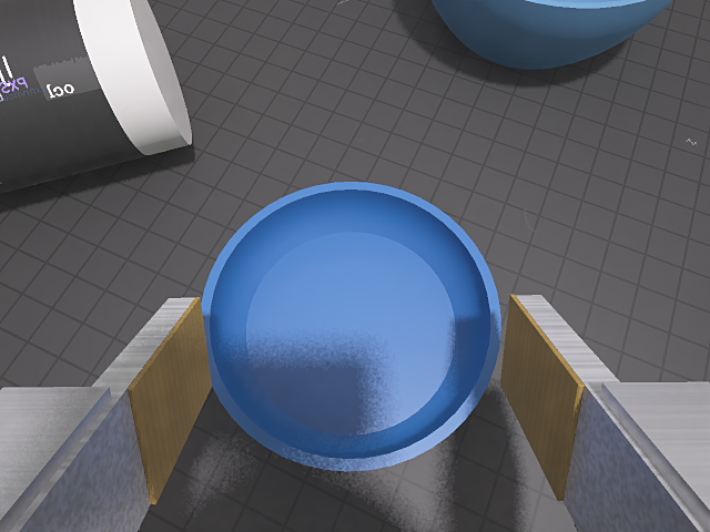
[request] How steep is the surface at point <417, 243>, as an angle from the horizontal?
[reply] about 47°
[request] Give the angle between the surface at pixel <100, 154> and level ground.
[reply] about 79°
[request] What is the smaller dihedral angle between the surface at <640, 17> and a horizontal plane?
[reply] about 81°
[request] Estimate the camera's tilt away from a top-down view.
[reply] about 23°
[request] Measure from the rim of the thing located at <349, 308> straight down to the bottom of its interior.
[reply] about 1.6 cm
